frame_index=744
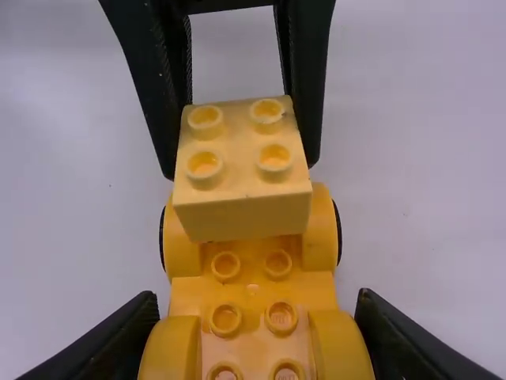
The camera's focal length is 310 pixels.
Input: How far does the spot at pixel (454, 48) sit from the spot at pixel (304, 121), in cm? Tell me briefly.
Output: About 21.8 centimetres, straight-line.
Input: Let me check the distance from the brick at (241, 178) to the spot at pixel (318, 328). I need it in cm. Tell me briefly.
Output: Somewhere around 4.3 centimetres.
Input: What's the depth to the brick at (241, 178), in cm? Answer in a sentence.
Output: I'd say 7.3 centimetres.
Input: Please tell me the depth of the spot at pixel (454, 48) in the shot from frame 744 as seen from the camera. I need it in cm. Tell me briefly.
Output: Approximately 22.7 centimetres.
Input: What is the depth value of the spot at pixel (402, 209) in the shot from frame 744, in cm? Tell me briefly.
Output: Depth: 13.9 centimetres.
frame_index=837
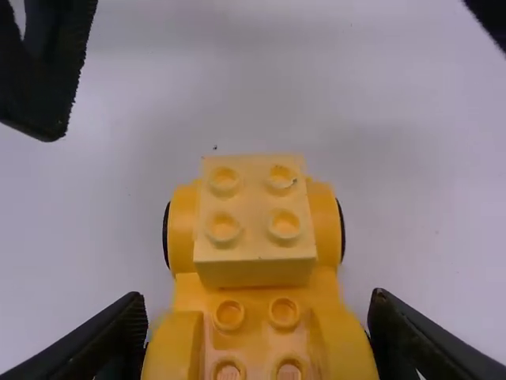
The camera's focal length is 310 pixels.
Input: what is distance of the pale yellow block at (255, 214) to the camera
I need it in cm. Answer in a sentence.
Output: The pale yellow block at (255, 214) sits about 8.7 centimetres away.
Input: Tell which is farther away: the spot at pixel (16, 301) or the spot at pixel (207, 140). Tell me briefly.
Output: Farther: the spot at pixel (207, 140)
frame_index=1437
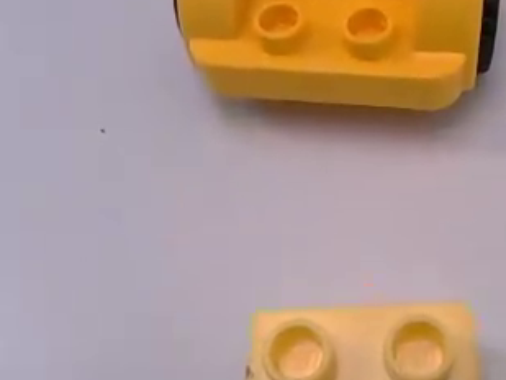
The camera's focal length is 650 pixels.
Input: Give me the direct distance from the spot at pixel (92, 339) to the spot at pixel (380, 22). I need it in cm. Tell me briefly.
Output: approx 7.6 centimetres
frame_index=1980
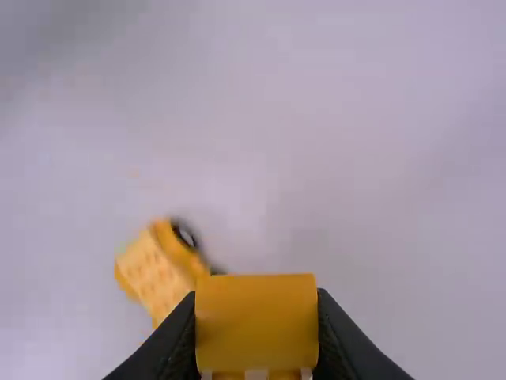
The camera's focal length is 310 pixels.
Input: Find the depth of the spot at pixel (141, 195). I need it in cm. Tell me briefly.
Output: 25.3 centimetres.
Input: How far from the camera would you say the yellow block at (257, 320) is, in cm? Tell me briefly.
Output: Around 7.8 centimetres.
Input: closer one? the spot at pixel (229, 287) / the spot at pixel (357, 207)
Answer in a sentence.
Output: The spot at pixel (229, 287) is closer to the camera.
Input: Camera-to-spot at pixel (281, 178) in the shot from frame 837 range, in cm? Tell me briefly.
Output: 9.5 centimetres from the camera.
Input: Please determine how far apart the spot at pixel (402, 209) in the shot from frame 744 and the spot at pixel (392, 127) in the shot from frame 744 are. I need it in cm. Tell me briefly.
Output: roughly 5.8 centimetres
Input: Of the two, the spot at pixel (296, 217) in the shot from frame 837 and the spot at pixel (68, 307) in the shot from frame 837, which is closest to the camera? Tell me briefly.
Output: the spot at pixel (296, 217) in the shot from frame 837
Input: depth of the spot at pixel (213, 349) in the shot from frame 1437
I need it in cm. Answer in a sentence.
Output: The depth is 11.4 centimetres.
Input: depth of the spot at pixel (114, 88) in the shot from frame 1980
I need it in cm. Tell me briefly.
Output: 26.1 centimetres, roughly.
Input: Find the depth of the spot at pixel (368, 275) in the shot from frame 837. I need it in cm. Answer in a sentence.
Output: I'd estimate 12.0 centimetres.
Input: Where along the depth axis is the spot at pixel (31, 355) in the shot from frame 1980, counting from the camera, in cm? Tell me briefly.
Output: Roughly 25.5 centimetres.
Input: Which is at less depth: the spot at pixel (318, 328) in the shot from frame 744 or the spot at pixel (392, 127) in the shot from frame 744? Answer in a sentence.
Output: That's the spot at pixel (318, 328) in the shot from frame 744.
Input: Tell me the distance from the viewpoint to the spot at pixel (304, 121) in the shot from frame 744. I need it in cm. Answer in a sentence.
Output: I'd say 8.1 centimetres.
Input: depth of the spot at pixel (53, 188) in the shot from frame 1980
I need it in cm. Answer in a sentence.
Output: The spot at pixel (53, 188) in the shot from frame 1980 sits about 26.1 centimetres away.
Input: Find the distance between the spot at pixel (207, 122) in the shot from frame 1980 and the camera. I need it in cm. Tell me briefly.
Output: Depth: 25.2 centimetres.
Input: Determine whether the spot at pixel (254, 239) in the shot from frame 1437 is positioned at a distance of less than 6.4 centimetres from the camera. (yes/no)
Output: No.
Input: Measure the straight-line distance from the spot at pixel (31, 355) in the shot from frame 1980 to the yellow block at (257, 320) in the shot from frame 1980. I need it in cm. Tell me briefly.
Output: Approximately 27.6 centimetres.
